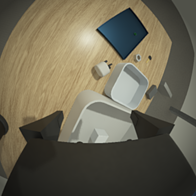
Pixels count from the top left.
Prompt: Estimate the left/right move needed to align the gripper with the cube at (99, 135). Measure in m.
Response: That's 0.02 meters right.

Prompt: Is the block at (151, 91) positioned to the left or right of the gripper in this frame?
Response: Right!

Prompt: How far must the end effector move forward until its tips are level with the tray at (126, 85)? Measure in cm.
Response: 19 centimeters from the fingertips.

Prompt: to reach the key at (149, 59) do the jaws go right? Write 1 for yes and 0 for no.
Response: 1

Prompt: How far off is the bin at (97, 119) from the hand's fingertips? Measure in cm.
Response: Approximately 20 centimeters.

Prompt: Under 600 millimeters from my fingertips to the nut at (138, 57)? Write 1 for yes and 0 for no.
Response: 1

